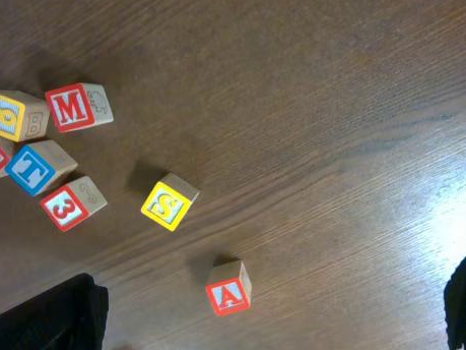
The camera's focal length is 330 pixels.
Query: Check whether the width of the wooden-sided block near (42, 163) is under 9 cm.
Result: Yes
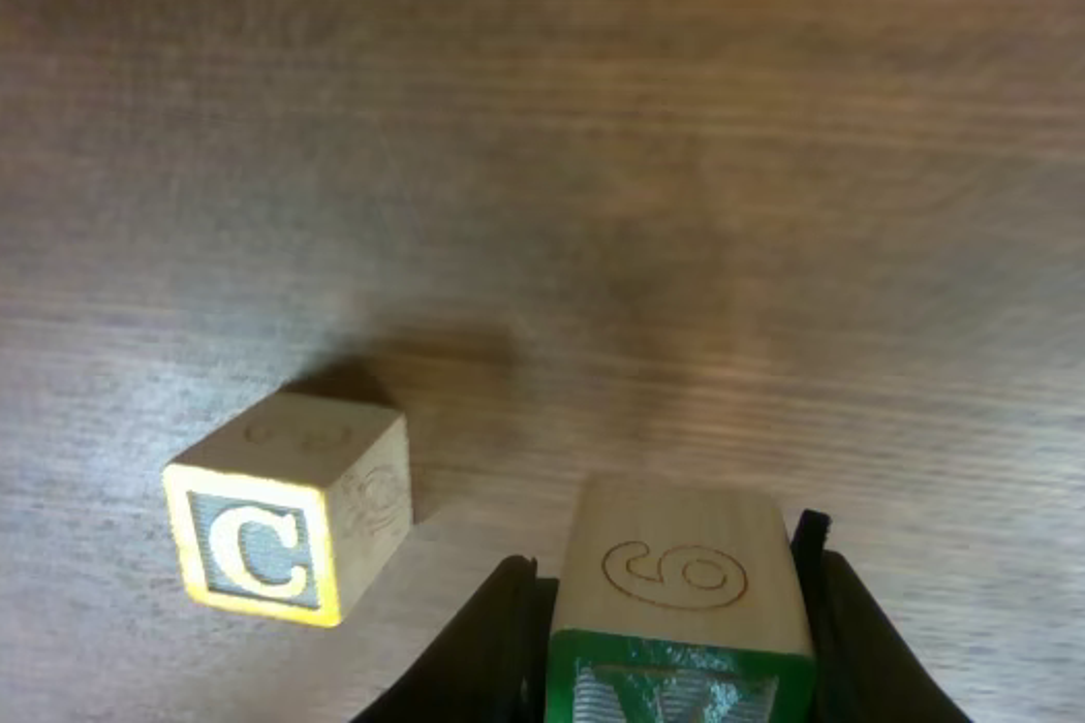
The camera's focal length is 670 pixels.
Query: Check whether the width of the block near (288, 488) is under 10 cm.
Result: Yes
